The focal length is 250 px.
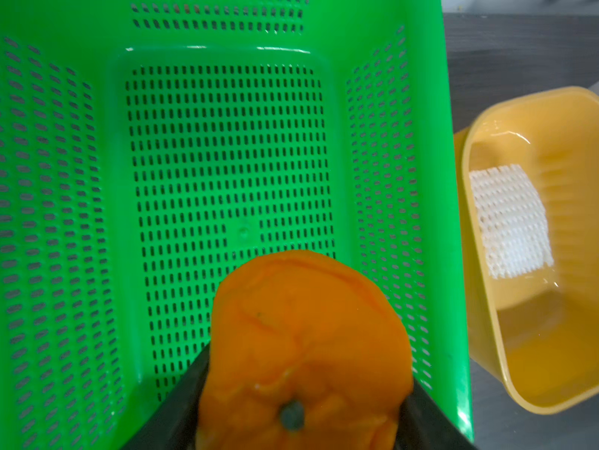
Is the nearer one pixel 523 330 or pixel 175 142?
pixel 175 142

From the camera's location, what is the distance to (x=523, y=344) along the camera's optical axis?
27.9cm

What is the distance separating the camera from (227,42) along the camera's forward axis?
0.674 ft

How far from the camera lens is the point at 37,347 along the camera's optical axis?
0.139m

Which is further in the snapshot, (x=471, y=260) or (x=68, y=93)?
(x=471, y=260)

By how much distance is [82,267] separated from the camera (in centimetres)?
17.1

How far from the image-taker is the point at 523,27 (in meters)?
0.284

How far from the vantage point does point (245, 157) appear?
222mm

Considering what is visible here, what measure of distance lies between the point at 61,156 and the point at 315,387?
0.675 ft

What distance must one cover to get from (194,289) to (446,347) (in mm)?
188

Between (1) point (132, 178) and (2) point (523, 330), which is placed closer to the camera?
(1) point (132, 178)

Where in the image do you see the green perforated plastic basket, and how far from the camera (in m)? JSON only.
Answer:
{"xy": [43, 194], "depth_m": 0.147}

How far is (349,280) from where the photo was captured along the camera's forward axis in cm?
7.7

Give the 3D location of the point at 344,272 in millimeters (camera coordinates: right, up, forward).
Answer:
(14, -14, 79)

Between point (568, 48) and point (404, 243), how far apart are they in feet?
1.101

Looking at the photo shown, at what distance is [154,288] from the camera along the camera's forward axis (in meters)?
0.206

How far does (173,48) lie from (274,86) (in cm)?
8.8

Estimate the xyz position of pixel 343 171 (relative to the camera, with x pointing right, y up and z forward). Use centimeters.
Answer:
(4.1, 4.7, 23.6)
